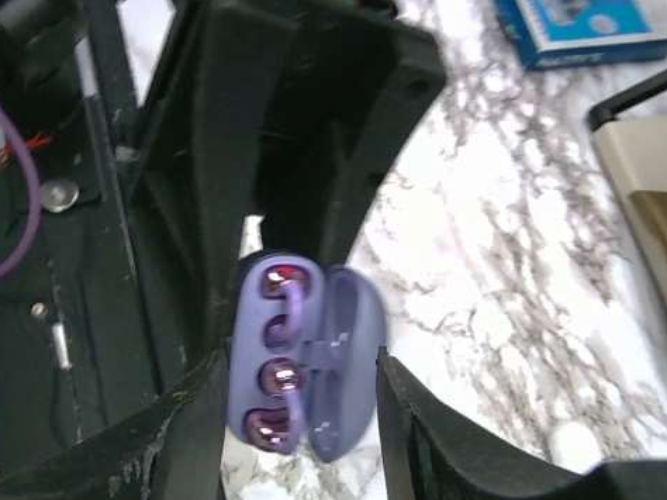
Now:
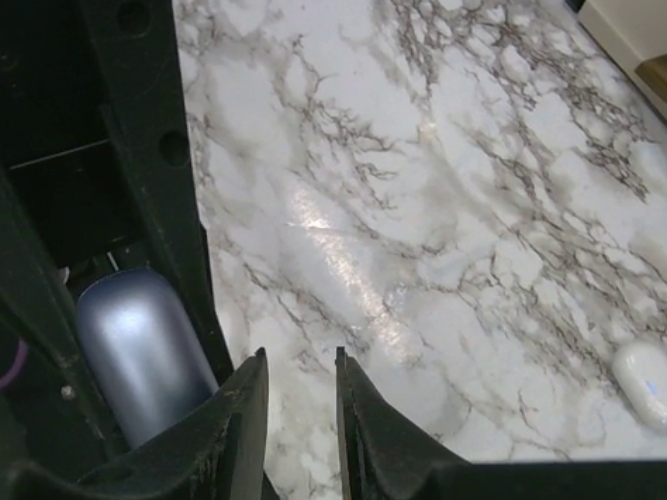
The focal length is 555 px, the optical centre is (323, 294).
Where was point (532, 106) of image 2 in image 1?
[537, 195]
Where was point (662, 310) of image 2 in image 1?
[598, 402]
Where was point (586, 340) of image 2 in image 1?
[532, 408]
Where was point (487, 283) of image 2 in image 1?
[462, 333]
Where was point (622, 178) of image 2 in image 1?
[595, 280]
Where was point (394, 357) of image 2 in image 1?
hidden
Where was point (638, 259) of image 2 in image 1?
[590, 353]
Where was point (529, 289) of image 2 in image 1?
[496, 350]
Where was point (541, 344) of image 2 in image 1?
[493, 400]
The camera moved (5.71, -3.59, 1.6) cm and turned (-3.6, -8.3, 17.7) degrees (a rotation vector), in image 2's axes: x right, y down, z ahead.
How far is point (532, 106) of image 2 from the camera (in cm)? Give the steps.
Same point in image 1: (537, 195)
Lens distortion: small
With the camera's turn undone = (537, 195) rotated by (3.6, 8.3, -17.7) degrees = (588, 72)
Parallax in x = 588 − 532 = 56 px
Pixels from centre = 588 − 323 = 265 px
Depth = (focal length × move right − pixels from centre × move ahead) / parallax = (555 × 5.71 − 265 × 1.6) / 56 = (3169.05 − 424) / 56 = 2745.05 / 56 = 49.0 cm
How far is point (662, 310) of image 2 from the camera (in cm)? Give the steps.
Same point in image 1: (598, 402)
Lens distortion: small
With the camera's turn undone = (598, 402) rotated by (3.6, 8.3, -17.7) degrees = (721, 266)
Parallax in x = 721 − 662 = 59 px
Pixels from centre = 721 − 323 = 398 px
Depth = (focal length × move right − pixels from centre × move ahead) / parallax = (555 × 5.71 − 398 × 1.6) / 59 = (3169.05 − 636.8) / 59 = 2532.25 / 59 = 42.9 cm
